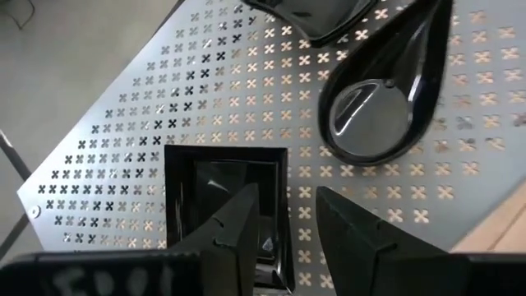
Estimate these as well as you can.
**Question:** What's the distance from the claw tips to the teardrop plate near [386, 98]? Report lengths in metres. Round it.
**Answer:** 0.09

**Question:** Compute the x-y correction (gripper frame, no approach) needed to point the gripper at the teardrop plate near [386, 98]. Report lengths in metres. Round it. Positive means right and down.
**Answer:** [0.06, -0.03]

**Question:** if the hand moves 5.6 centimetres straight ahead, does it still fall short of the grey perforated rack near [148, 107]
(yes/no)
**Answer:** Yes

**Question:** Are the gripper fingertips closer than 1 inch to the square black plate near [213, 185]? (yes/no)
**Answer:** No

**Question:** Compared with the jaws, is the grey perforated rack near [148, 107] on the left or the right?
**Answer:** left

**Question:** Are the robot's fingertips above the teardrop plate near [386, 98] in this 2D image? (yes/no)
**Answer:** No

